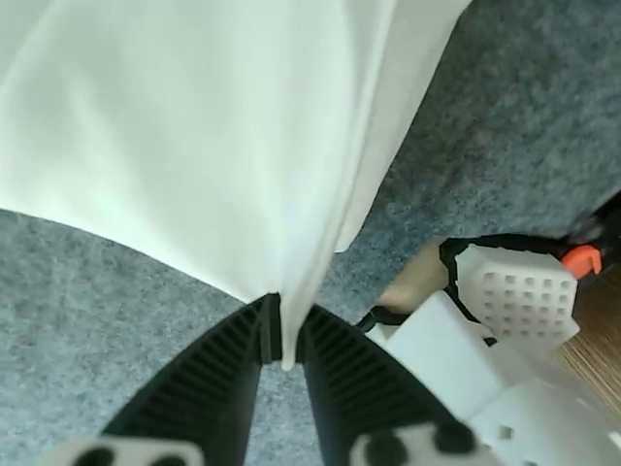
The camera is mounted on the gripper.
| range to point (566, 105) | 16 cm. |
| range to the white perforated arm bracket at pixel (518, 297) | 18 cm. |
| range to point (207, 347) | 10 cm. |
| range to point (466, 251) | 18 cm. |
| range to point (518, 115) | 16 cm. |
| range to point (474, 28) | 13 cm. |
